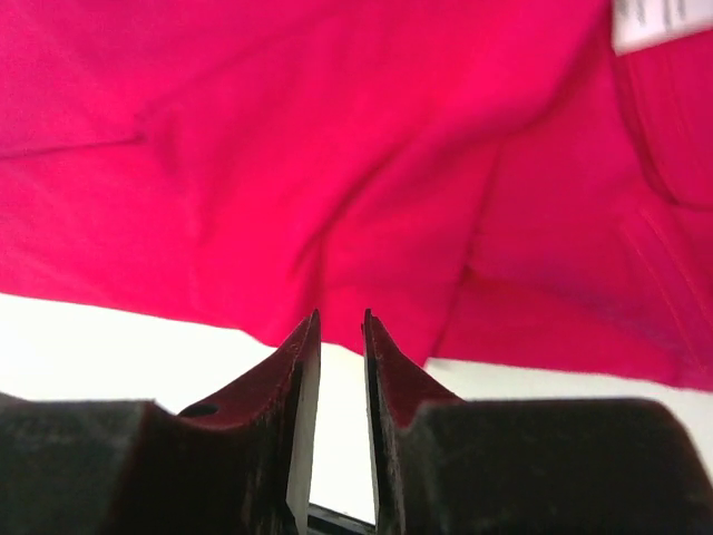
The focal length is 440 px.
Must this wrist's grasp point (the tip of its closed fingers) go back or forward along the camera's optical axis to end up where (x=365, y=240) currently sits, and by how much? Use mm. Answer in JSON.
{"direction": "forward", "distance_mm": 48}

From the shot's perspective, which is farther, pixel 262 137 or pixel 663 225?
pixel 262 137

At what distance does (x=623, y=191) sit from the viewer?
0.144 meters

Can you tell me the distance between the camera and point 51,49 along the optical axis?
0.261 metres

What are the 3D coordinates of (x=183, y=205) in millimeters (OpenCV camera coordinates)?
(-100, -37, 248)

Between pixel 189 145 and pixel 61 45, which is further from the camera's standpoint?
pixel 61 45

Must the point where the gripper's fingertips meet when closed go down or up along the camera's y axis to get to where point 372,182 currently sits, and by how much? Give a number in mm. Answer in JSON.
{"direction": "up", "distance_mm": 57}

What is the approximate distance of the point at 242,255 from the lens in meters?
0.237

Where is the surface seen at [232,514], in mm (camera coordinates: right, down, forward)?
(-18, 34, 61)

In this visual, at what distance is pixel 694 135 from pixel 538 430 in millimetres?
146

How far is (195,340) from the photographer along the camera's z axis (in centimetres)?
28.9

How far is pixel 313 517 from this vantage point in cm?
28.9

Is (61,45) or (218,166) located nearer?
(218,166)

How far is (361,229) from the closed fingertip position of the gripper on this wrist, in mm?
61

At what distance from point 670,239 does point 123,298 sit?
314 mm

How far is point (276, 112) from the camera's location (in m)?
0.196

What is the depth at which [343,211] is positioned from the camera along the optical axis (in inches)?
7.81

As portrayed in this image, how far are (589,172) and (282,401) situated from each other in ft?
0.414

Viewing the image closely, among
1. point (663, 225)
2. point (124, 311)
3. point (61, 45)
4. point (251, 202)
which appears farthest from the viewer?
point (124, 311)

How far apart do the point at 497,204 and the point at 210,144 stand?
0.145 m

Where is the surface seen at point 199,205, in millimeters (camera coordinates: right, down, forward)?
(-88, -35, 240)

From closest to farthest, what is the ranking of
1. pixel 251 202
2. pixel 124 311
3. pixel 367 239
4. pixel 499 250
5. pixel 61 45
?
pixel 499 250 < pixel 367 239 < pixel 251 202 < pixel 61 45 < pixel 124 311

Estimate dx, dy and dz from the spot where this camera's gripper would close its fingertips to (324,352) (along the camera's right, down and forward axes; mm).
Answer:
(-13, 26, 92)

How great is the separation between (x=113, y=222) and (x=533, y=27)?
26.6cm

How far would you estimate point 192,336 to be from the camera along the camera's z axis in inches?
11.40

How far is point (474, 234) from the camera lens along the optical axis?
0.173m

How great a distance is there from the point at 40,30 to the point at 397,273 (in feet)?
0.867
